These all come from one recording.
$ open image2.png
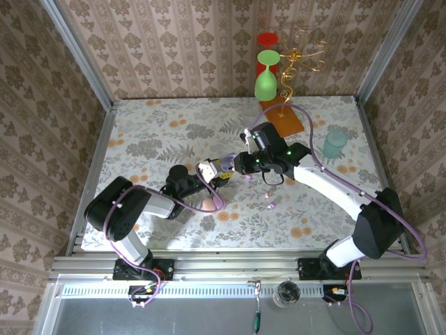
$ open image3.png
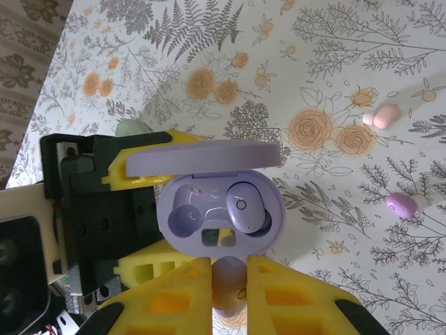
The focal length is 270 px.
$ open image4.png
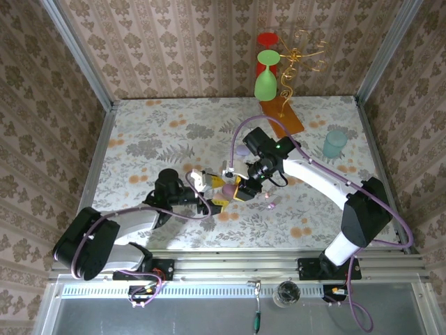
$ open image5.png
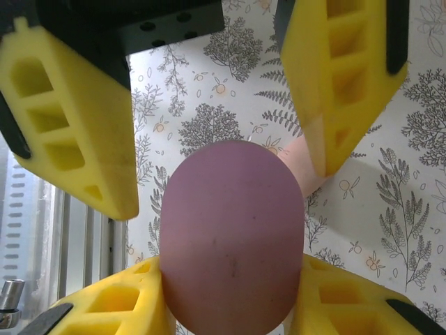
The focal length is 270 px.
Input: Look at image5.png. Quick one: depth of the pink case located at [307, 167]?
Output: 210 millimetres
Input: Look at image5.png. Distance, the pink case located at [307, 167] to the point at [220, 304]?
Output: 156 millimetres
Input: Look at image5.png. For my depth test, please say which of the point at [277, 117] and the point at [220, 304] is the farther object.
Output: The point at [277, 117]
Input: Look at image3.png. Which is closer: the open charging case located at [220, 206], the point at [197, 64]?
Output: The open charging case located at [220, 206]
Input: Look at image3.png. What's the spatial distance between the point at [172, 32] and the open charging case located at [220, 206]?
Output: 326 millimetres
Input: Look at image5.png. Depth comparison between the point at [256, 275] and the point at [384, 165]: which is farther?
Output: The point at [384, 165]
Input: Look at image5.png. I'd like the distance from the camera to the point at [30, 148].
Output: 81 millimetres
